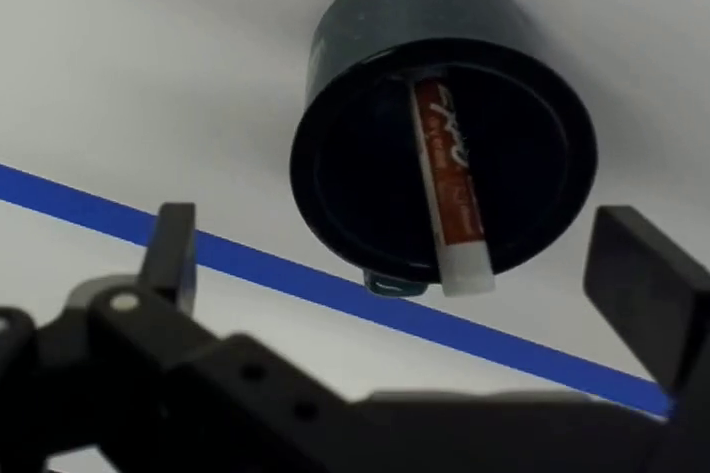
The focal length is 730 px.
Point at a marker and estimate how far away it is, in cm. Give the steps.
Location: (450, 186)
Edge pixels: (431, 79), (469, 294)
Span in the image = √((469 - 431)² + (294 - 79)²) = 218 px
True span ≈ 8.1 cm
Distance from the camera = focal length × true span / span in the image = 730 × 8.1 / 218 = 27.1 cm
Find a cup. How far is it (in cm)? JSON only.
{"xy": [426, 6], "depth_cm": 25.8}
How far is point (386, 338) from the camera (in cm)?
43.2
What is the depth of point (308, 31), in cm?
32.9
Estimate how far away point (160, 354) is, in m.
0.10
